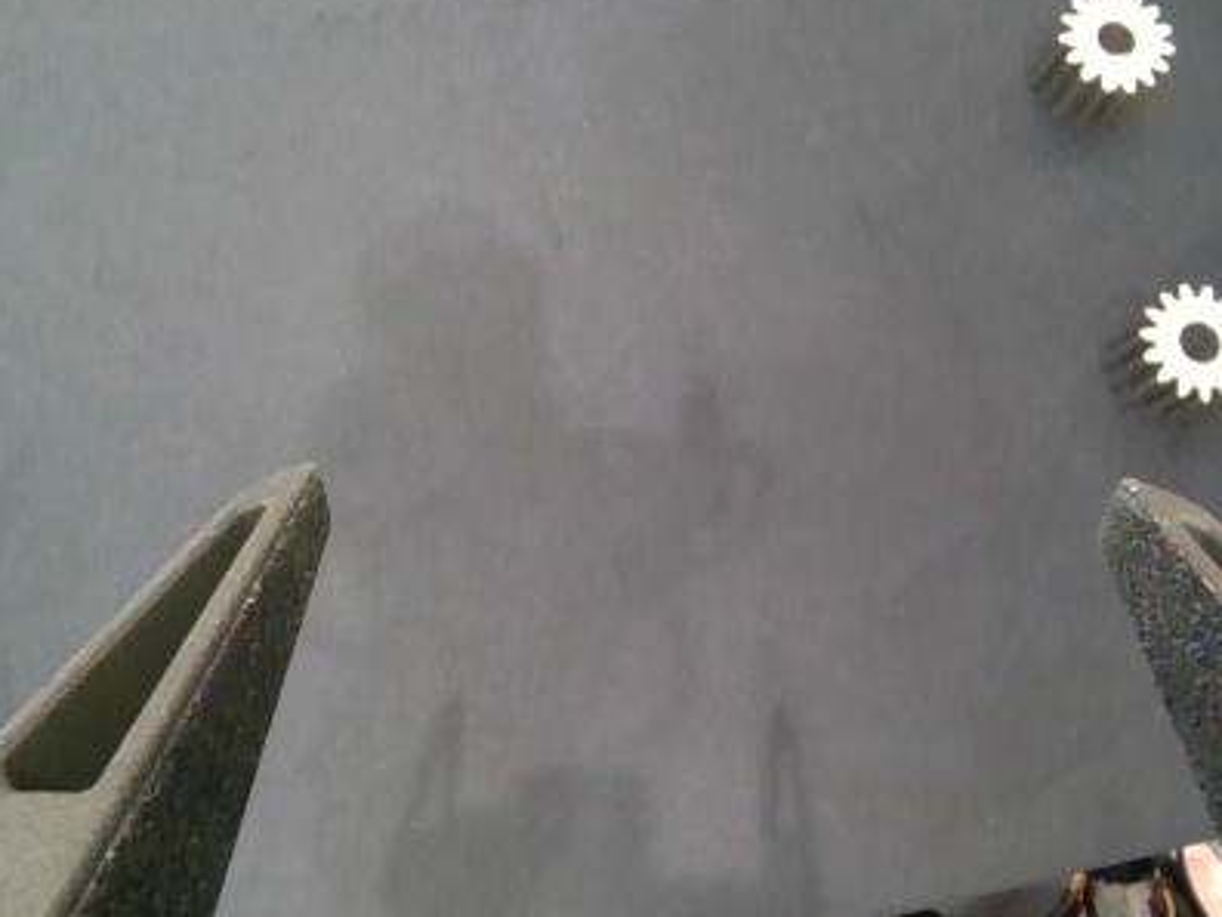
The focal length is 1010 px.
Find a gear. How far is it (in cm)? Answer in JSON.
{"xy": [1109, 54], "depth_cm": 36.2}
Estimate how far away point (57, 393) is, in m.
0.331
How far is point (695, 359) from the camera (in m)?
0.349
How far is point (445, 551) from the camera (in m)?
0.332
